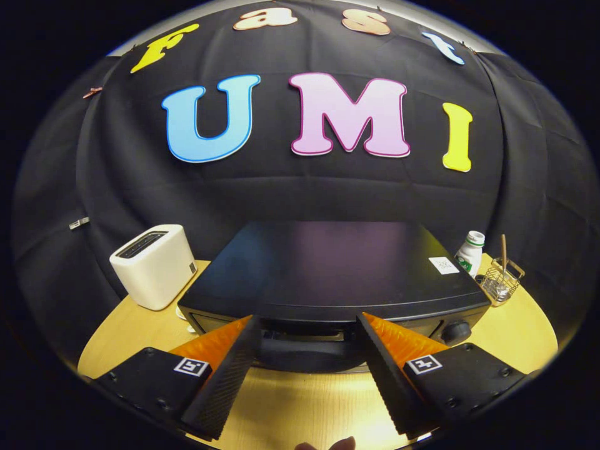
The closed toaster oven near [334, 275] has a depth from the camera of 0.199 m.
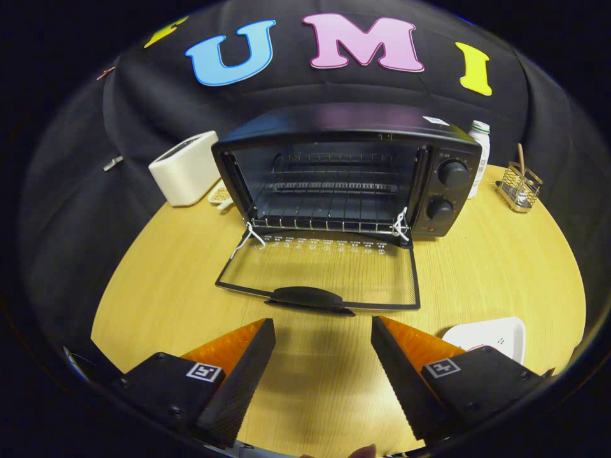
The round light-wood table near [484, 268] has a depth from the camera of 0.228 m.
